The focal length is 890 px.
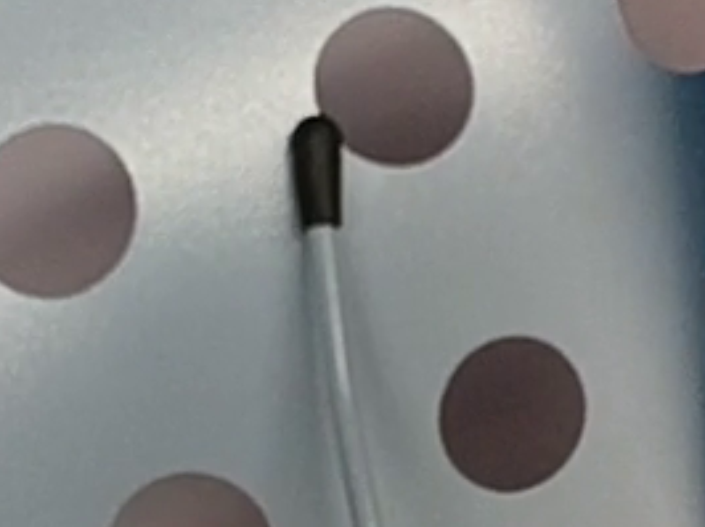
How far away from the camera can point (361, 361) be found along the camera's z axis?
0.335 feet

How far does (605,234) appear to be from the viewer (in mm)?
109

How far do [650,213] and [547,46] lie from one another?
25 mm

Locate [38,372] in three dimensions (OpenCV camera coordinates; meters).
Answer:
(-0.035, 0.012, 0.094)

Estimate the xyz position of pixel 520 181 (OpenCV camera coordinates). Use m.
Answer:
(0.020, -0.010, 0.107)

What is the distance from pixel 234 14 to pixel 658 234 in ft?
0.196

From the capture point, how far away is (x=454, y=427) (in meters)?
0.104

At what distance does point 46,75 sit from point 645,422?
3.34 inches

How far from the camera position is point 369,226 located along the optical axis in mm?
103

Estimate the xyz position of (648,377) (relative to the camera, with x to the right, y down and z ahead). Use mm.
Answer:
(38, 14, 110)

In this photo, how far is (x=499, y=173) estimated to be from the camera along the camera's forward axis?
0.349ft

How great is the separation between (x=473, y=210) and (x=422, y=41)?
21 millimetres

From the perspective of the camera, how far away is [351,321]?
0.102 meters

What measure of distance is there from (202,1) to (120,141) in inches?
0.74

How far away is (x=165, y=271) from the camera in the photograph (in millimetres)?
98

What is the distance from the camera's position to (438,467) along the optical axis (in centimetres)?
10.4

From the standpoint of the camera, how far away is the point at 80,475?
95 millimetres

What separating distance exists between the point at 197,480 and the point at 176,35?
0.166ft
